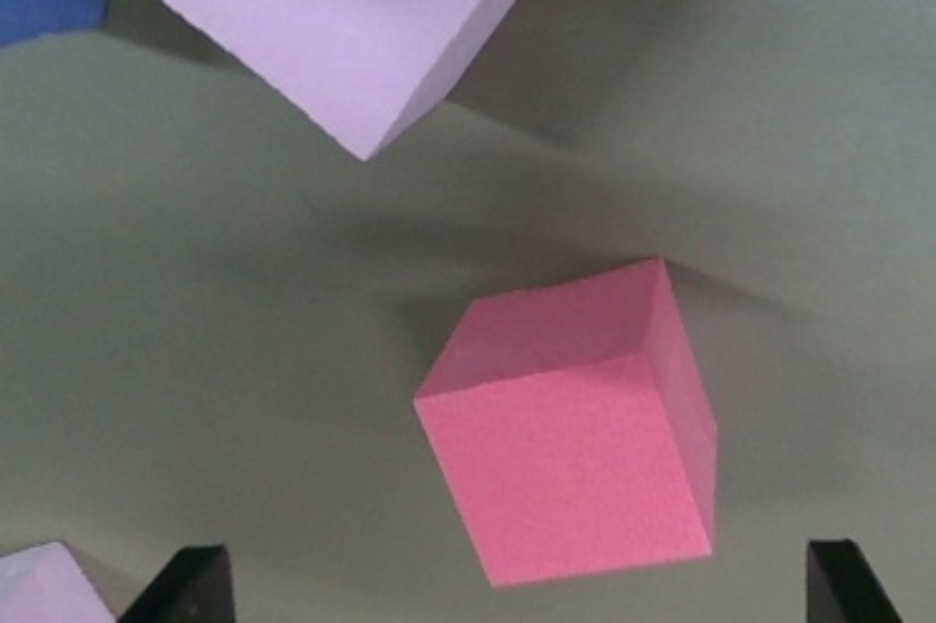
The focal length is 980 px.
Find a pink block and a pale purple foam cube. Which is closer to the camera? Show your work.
Pink block: pixel (566, 414), depth ≈ 23.4 cm
Pale purple foam cube: pixel (16, 616), depth ≈ 33.8 cm
Compare the depths: 23.4 < 33.8
Closer: pink block
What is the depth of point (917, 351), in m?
0.277
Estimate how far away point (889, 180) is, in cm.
26.2
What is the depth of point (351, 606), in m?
0.346
